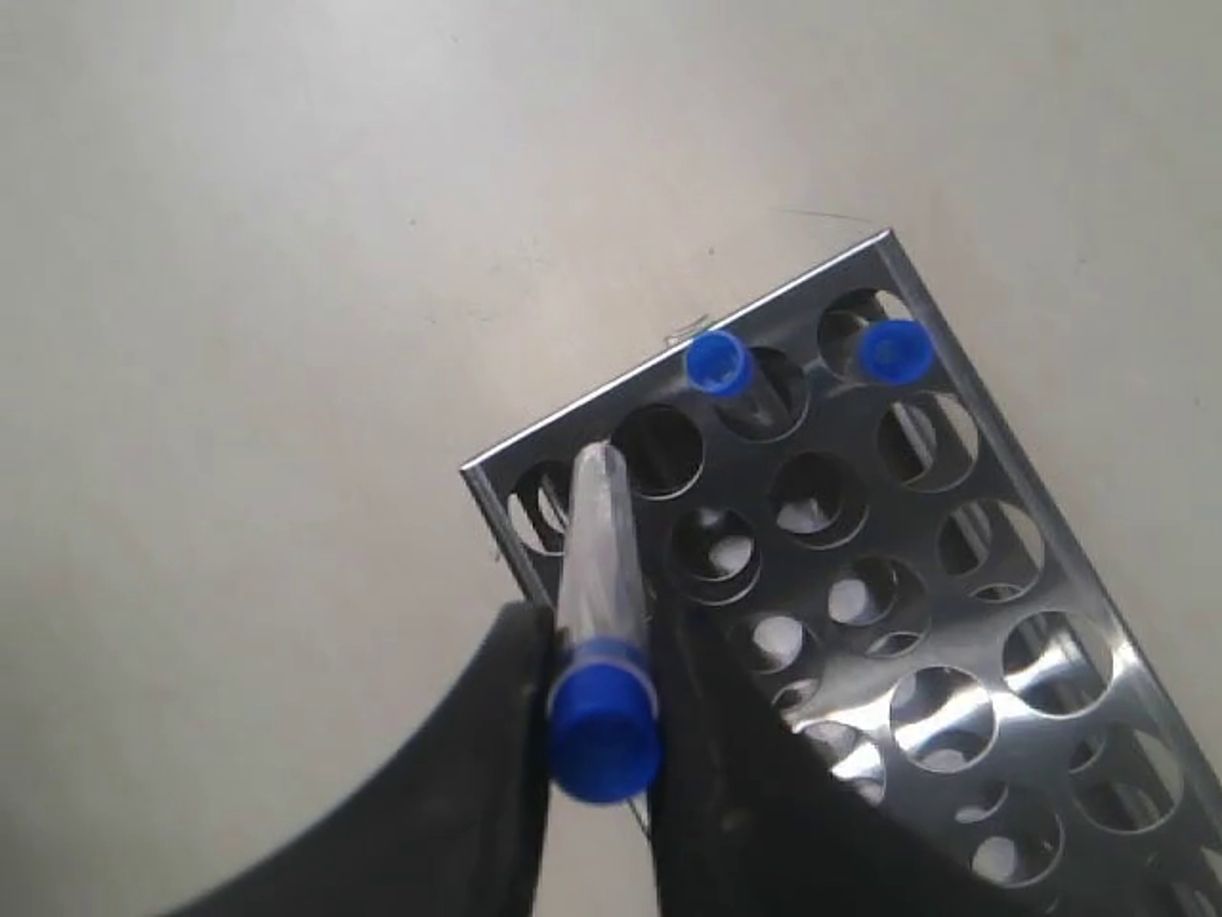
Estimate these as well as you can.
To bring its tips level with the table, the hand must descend 17.1 cm.
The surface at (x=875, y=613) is 8.2 cm above the table.
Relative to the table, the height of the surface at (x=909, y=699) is 8.3 cm.
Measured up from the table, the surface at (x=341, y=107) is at 0.0 cm.
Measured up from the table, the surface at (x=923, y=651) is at 8.6 cm.
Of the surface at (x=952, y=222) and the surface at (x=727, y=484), the surface at (x=727, y=484) is higher.
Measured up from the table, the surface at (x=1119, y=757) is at 8.4 cm.
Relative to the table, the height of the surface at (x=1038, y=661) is 8.4 cm.
